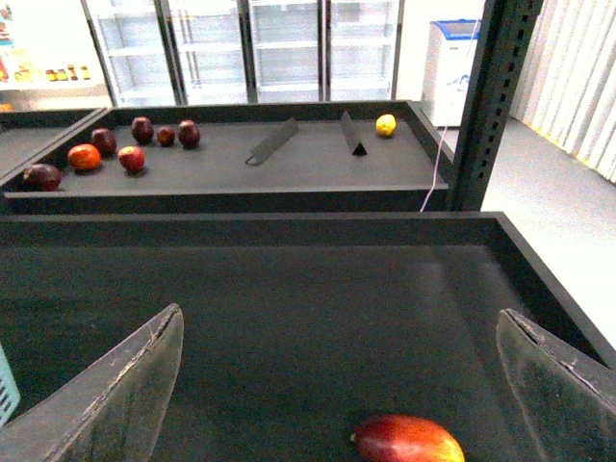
**If a second camera were placed far out along the first camera's view direction, facing back at it, which object would it see as more distant, the larger red-orange oval fruit near (386, 437) or the apple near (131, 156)?**
the larger red-orange oval fruit

**If the frame stays fixed, which way must the picture move to put the apple in the centre, left or right?**
right

**If someone wrongly assumed the larger red-orange oval fruit near (386, 437) and the yellow fruit near (386, 124) were equally far from the camera, would they overestimate or underestimate how big the yellow fruit near (386, 124) is compared with the larger red-orange oval fruit near (386, 437)?**
underestimate

**To shift a digital zoom from framing the larger red-orange oval fruit near (386, 437) to framing the apple, which horizontal direction must the view pan in the image, left or right?**
left

**After turning the picture upside down, would the apple end up nearer the top edge than the larger red-orange oval fruit near (386, 437)?**
no

